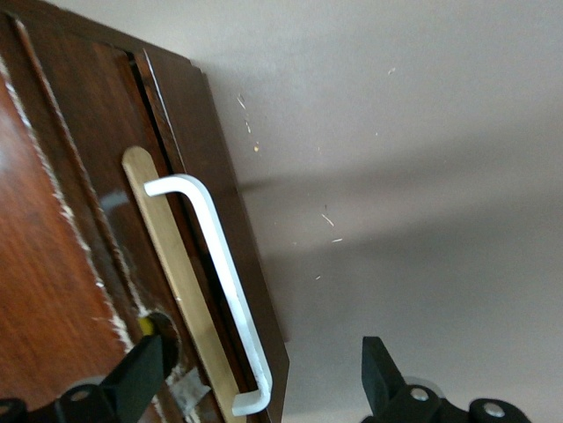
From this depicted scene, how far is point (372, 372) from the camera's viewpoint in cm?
12.9

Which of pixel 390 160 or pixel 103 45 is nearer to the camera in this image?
pixel 103 45

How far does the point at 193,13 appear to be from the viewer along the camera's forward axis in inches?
12.06

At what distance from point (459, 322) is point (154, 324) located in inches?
12.70

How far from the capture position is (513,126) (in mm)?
301

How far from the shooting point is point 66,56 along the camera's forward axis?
151 mm

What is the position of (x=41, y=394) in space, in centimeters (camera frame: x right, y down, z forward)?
(-12.4, 9.2, 17.3)

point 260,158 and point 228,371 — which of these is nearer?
point 228,371

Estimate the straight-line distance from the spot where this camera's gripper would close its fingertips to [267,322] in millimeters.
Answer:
175

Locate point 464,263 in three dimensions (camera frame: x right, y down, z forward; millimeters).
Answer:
(183, 49, 343)

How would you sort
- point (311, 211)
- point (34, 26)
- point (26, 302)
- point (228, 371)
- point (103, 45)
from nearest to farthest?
point (34, 26)
point (26, 302)
point (103, 45)
point (228, 371)
point (311, 211)

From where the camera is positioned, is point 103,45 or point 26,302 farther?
point 103,45

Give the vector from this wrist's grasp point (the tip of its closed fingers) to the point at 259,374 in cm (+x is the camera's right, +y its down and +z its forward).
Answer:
(-0.5, 3.8, 5.1)

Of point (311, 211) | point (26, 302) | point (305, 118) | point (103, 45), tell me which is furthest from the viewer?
point (311, 211)

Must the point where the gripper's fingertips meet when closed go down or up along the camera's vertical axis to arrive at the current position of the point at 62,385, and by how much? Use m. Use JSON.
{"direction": "down", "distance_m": 0.023}

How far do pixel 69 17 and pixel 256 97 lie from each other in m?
0.174

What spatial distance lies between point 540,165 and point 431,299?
0.535 feet

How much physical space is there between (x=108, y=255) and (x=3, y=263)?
48 mm

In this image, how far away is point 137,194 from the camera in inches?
6.96

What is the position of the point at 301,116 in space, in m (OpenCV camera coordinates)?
(0.016, -0.092, 0.320)

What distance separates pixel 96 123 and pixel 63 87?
0.020m

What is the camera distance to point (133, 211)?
0.174m

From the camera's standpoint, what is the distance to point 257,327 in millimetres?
294

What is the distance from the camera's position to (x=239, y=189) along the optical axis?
347 mm

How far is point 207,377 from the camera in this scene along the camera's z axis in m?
0.207

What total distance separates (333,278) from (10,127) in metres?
0.300

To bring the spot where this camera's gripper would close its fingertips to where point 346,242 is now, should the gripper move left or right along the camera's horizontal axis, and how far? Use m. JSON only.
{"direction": "right", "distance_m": 0.074}
